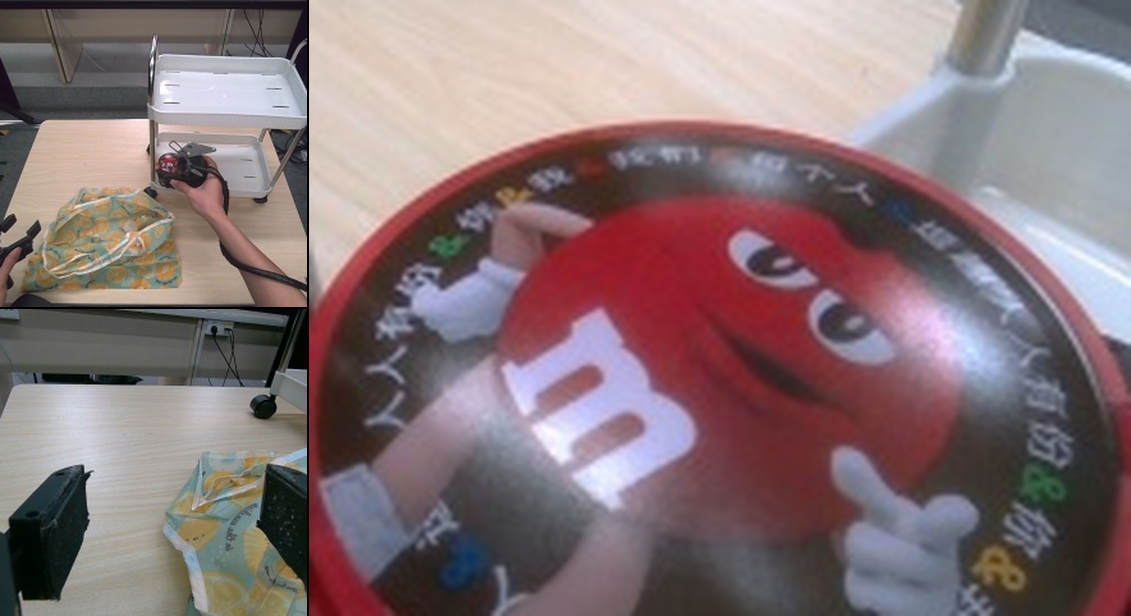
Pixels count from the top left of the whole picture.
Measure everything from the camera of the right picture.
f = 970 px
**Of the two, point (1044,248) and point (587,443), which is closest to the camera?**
point (587,443)

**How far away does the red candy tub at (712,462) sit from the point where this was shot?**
roughly 73 millimetres

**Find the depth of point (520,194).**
roughly 90 millimetres

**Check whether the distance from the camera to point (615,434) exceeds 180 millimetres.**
nope

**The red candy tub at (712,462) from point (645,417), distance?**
roughly 6 millimetres

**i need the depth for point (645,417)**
roughly 75 millimetres

